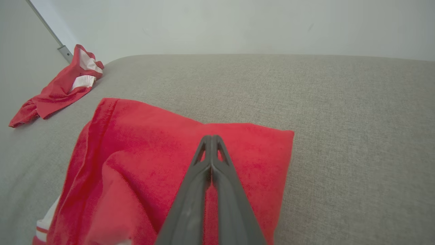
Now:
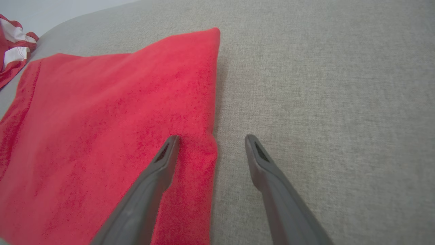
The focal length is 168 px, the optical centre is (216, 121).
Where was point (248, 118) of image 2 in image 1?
[305, 222]
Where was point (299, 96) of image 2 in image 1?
[359, 211]
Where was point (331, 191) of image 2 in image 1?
out of view
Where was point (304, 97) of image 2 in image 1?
[365, 213]
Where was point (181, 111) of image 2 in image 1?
hidden
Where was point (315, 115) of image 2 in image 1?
[376, 238]
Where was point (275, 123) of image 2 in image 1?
[334, 236]
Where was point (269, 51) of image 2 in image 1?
[327, 148]
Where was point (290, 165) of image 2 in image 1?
out of view
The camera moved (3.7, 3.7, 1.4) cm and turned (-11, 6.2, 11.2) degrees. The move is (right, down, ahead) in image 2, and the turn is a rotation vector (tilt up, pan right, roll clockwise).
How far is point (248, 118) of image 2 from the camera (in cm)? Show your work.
In image 1: (305, 222)
Lens distortion: small
Corrected for the turn = (305, 222) rotated by (11, -6.2, -11.2) degrees = (290, 164)
Shift in y = 164 - 118 = 46 px
Pixels from centre = 164 - 121 = 43 px
Depth = (focal length × move down - pixels from centre × move ahead) / shift = (168 × 3.7 - 43 × 1.4) / 46 = (621.6 - 60.2) / 46 = 561.4 / 46 = 12.2 cm
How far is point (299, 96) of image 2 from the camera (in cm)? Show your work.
In image 1: (359, 211)
Lens distortion: too large to triangulate
Depth by eye ≈ 11.6 cm
